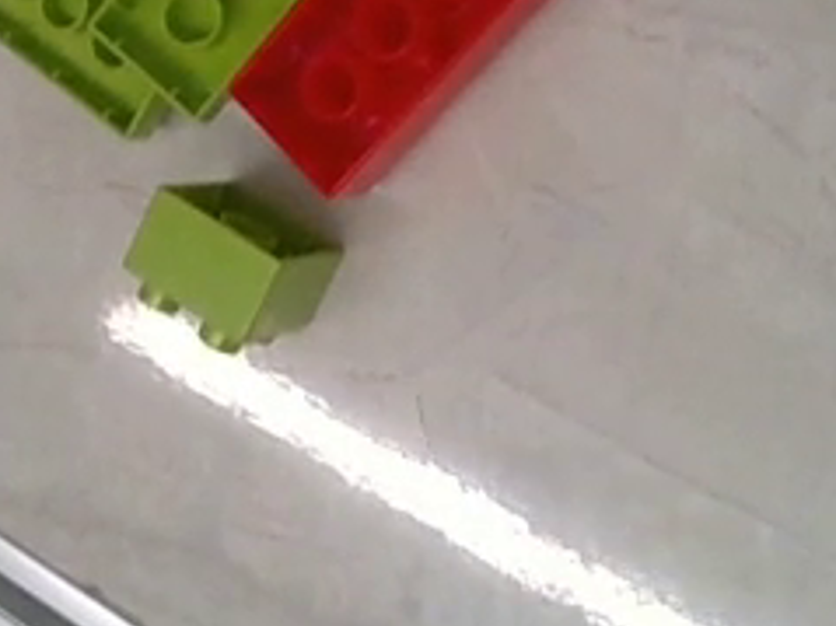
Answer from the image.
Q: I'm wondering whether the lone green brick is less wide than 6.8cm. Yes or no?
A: yes
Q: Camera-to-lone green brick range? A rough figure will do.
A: 27cm
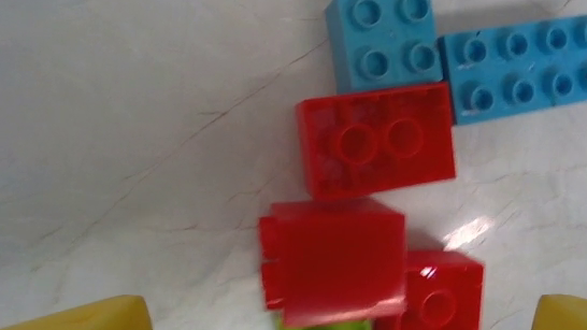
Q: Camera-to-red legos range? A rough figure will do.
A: 13cm
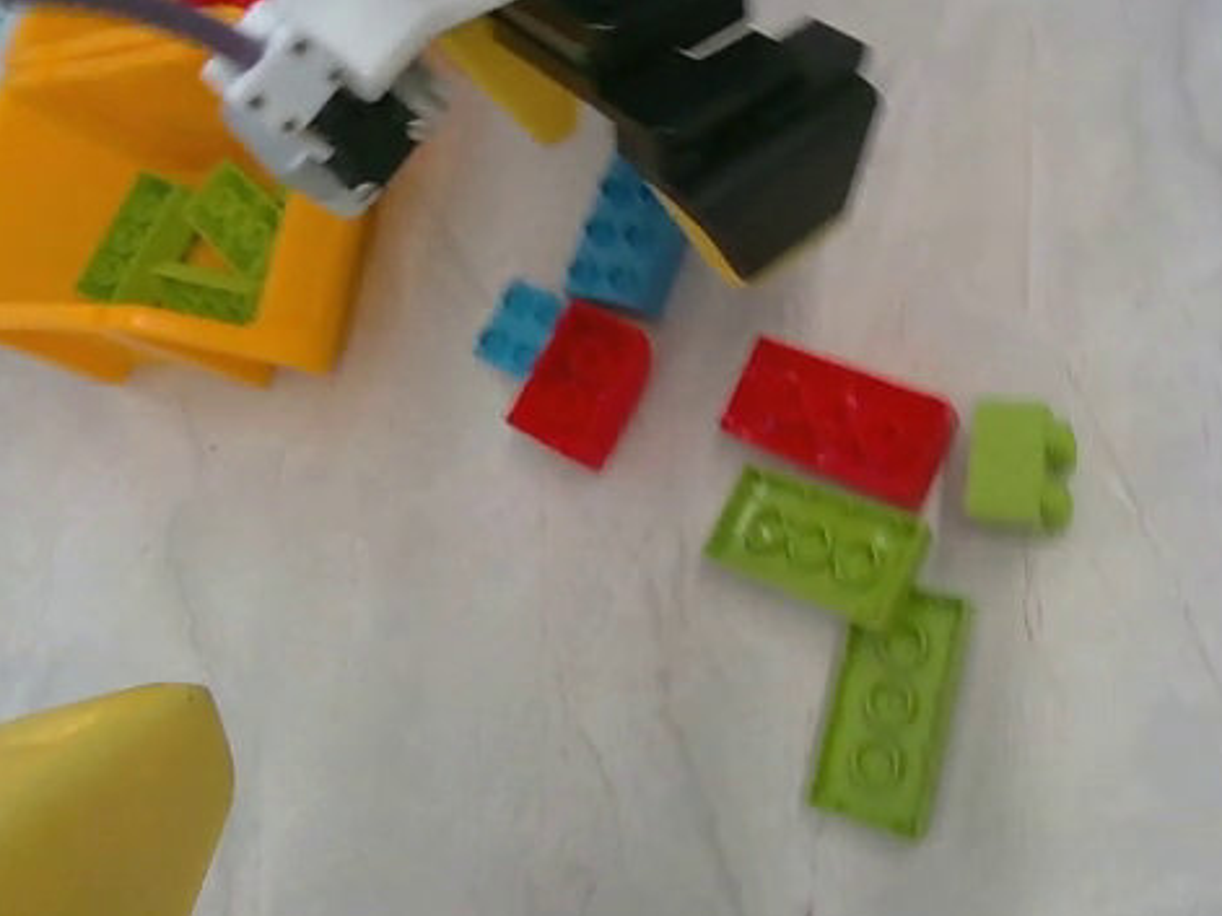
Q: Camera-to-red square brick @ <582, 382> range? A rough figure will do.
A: 34cm
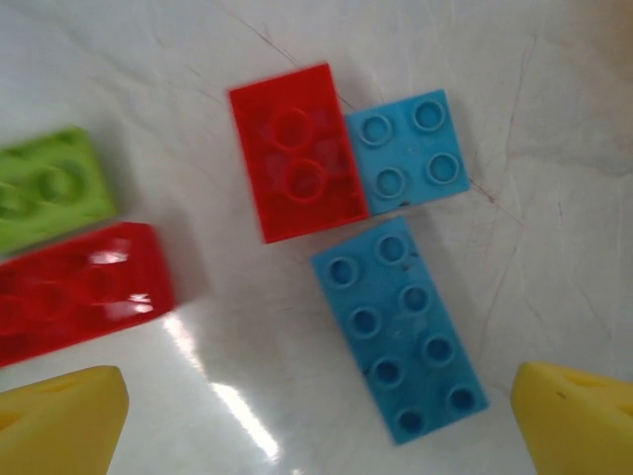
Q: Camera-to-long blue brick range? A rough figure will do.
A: 12cm
